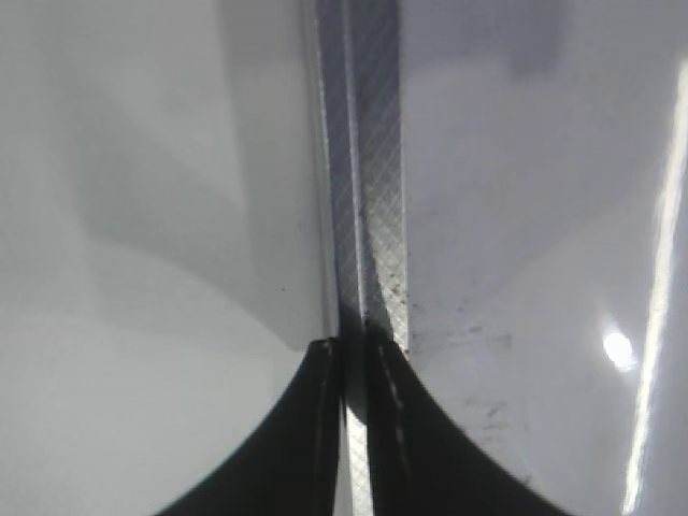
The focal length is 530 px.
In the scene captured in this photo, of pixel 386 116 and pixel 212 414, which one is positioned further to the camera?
pixel 212 414

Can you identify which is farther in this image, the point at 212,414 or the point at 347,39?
the point at 212,414

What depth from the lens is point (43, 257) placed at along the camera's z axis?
105mm

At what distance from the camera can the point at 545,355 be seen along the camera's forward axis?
0.430 ft

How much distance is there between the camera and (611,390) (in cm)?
14.0

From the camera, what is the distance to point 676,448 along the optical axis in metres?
0.154

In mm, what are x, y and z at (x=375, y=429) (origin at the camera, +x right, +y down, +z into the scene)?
(6, 34, 94)

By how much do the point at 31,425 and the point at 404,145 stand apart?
101mm

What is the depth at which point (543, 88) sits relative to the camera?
0.107m

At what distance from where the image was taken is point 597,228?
120mm

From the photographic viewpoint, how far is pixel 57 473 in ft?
0.404

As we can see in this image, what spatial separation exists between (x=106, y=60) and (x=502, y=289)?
94mm

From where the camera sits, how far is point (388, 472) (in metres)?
0.075

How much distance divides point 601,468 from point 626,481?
1.2 cm

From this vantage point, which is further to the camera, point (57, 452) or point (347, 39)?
point (57, 452)

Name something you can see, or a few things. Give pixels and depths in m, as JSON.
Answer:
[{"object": "grey frame rail", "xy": [371, 160], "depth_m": 0.106}]

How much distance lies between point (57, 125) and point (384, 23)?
0.063 m

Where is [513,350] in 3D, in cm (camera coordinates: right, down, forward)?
(4.1, 2.7, 12.9)
